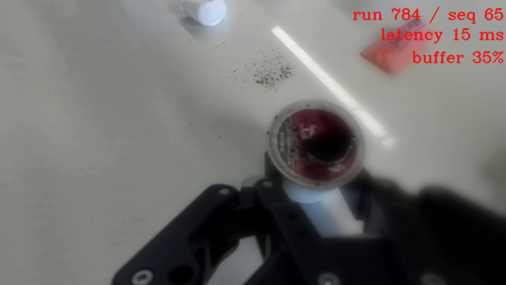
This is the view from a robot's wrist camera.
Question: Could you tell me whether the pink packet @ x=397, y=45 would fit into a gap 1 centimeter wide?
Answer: no

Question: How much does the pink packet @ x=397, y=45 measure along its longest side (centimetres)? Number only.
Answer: 5.1

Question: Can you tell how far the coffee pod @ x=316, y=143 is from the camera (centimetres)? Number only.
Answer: 14.8

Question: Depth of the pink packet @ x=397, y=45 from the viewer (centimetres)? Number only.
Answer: 22.3

